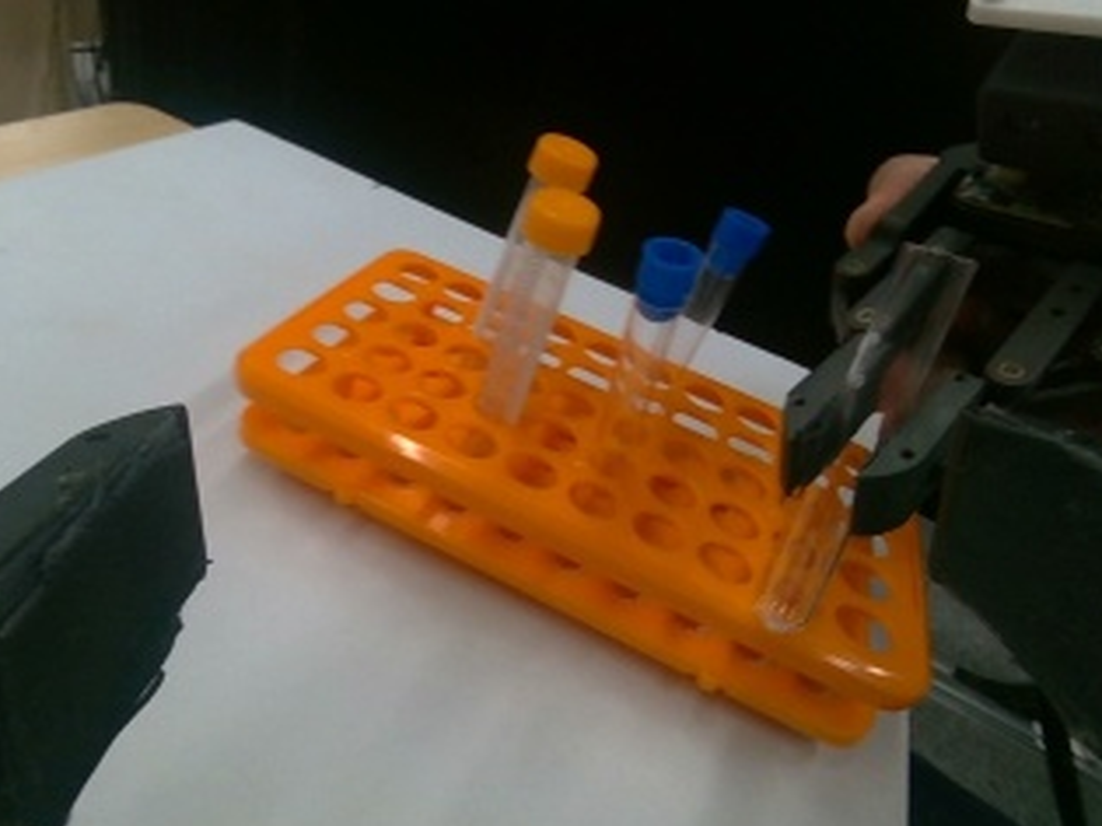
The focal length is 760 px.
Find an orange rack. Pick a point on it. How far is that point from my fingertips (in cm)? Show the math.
Where the fingertips would meet: pixel (552, 433), depth ≈ 11.2 cm
Orange rack: pixel (638, 551), depth ≈ 23.4 cm
Ahead = object depth - fingertip depth = 23.4 - 11.2 = 12.2 cm
Right of the fingertips ≈ 3.7 cm
Down from the fingertips ≈ 3.8 cm
Total distance = √(ahead² + right² + down²) = √(12.2² + 3.7² + 3.8²) = 13.3 cm
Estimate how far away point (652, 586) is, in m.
0.233
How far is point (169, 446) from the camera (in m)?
0.080
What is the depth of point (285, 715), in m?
0.218
